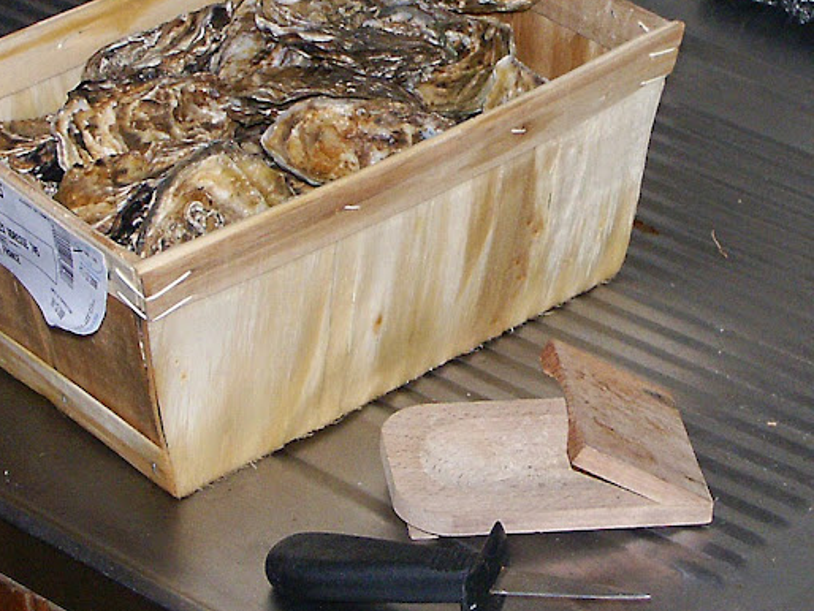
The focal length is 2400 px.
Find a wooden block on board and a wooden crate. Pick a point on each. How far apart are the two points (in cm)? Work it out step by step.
Wooden block on board: pixel (534, 466), depth ≈ 97.9 cm
Wooden crate: pixel (317, 250), depth ≈ 95.6 cm
Offset across the image ≈ 12.5 cm
Depth offset = 97.9 - 95.6 = 2.3 cm
Distance = √(offset across the image² + depth offset²) = √(12.5² + 2.3²) = 12.7 cm
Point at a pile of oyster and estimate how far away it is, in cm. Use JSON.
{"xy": [287, 78], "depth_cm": 104.9}
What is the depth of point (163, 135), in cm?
103.9
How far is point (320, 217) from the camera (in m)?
0.946
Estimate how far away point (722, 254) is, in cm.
113.1
